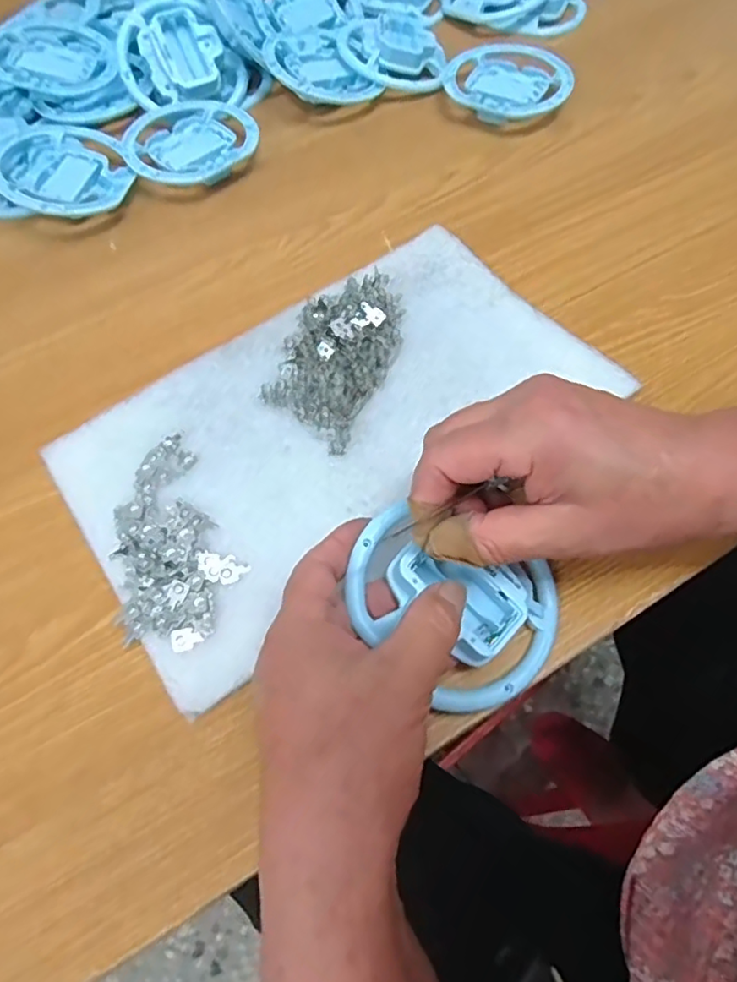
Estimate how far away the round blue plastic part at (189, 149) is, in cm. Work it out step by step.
Edges: (120, 150), (259, 138)
Actual size ~ 11.3 cm
Apparent size = sqrt((259 - 120)**2 + (150 - 138)**2) = 140 px
Focal length ~ 600 px
Distance = focal length * actual size / apparent size = 600 * 11.3 / 140 = 48.4 cm
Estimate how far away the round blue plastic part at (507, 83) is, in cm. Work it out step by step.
Edges: (441, 82), (574, 82)
Actual size ~ 11.4 cm
Apparent size = 574 - 441 = 133 px
Distance = focal length * actual size / apparent size = 600 * 11.4 / 133 = 51.4 cm
